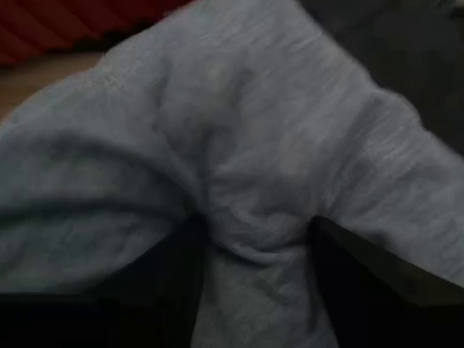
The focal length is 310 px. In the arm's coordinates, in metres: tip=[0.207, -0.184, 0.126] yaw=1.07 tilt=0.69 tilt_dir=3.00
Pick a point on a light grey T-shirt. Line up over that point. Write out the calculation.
Light grey T-shirt: at (238, 145)
Spot straight below the gripper: (260, 228)
Error right in the image ≈ -0.005 m
Error up in the image ≈ 0.027 m
Image right, in the arm's axes = (cos(yaw), sin(yaw)) = (cos(1.07), sin(1.07)) = (0.480, 0.877)
Image up, in the arm's axes = (-sin(yaw), cos(yaw)) = (-0.877, 0.480)
Move = error right × image right + error up × image up = -0.005 × (0.480, 0.877) + 0.027 × (-0.877, 0.480) = (-0.026, 0.009) m
New position = tip + move = (0.207, -0.184) + (-0.026, 0.009) = (0.181, -0.175) m
Distance to move = √((-0.026)² + 0.009²) = 0.028 m
Already lined up (within 0.02 m)? 0.028 ≥ 0.02, so no
